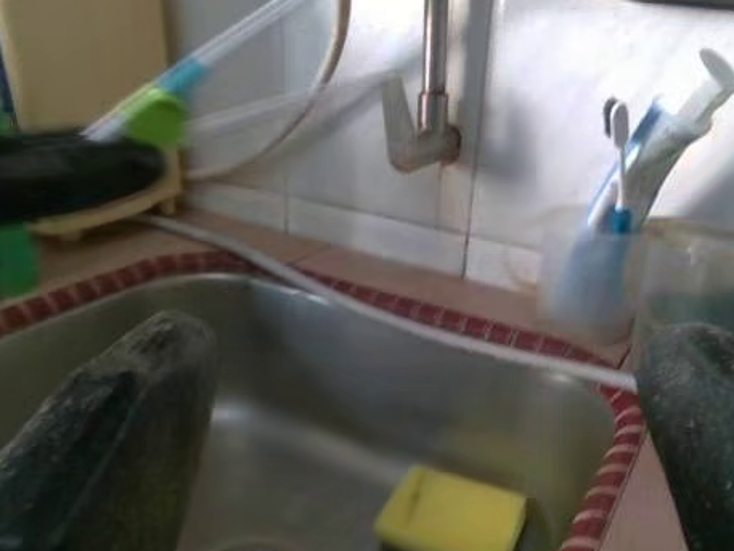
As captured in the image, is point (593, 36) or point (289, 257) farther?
point (289, 257)

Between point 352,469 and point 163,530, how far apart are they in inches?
18.19

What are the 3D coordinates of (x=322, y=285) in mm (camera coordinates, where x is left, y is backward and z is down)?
(35, -507, 8)

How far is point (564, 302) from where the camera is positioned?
420mm

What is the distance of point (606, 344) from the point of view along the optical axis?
0.415 metres

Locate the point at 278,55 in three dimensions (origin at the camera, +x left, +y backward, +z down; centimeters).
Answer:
(7.5, -56.2, -18.6)

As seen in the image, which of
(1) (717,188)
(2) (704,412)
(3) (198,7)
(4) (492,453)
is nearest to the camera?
(2) (704,412)

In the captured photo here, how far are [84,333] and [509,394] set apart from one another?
31.8 centimetres

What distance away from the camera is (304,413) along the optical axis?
54.9 centimetres

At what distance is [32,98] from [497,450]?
428mm

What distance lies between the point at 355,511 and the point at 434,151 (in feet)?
0.906

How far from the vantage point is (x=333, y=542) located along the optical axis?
1.519ft

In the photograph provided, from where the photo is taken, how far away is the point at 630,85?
42.0 centimetres

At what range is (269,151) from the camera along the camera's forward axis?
0.597 meters

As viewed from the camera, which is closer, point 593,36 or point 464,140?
point 593,36

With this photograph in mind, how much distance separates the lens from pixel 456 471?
18.95 inches

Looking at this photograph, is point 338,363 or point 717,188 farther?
point 338,363

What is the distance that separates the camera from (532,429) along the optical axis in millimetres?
426

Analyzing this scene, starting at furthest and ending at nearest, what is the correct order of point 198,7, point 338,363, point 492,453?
point 198,7 > point 338,363 > point 492,453

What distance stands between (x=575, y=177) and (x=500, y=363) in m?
0.144

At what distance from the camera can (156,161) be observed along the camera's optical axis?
0.280 m

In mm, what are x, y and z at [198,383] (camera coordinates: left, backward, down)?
(23, -89, 15)

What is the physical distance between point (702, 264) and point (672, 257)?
0.016m
